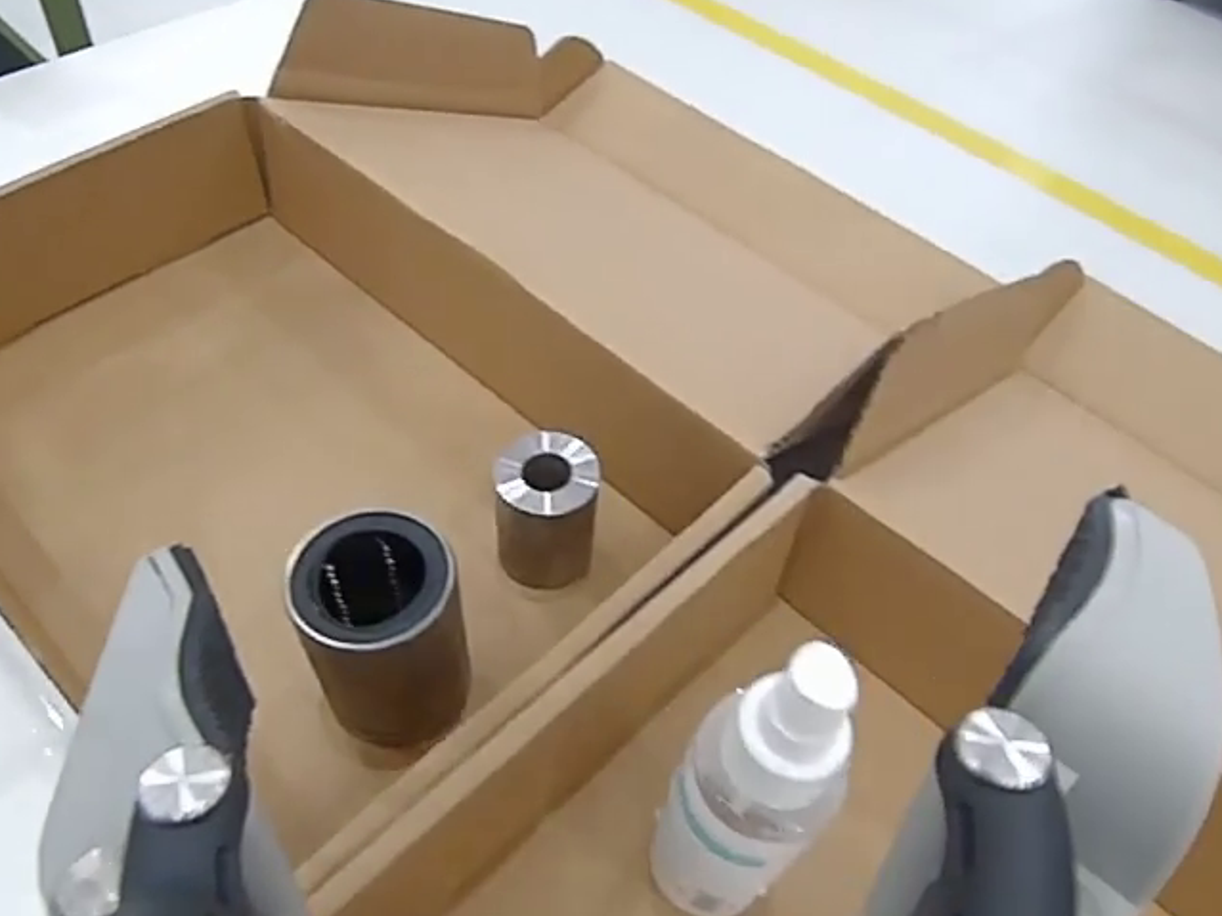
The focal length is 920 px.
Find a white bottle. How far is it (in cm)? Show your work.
Position in the image: (758, 785)
Opposite edges: (700, 726), (817, 833)
Size in the image = sqrt((817 - 700)^2 + (833 - 726)^2) = 159 px
True size: about 3.9 cm
Distance from the camera = focal length * true size / size in the image = 920 * 3.9 / 159 = 22.6 cm
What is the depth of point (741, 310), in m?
0.435
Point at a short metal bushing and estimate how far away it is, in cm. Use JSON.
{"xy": [392, 630], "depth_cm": 26.8}
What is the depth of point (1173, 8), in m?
2.314
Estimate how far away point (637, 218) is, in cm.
49.6
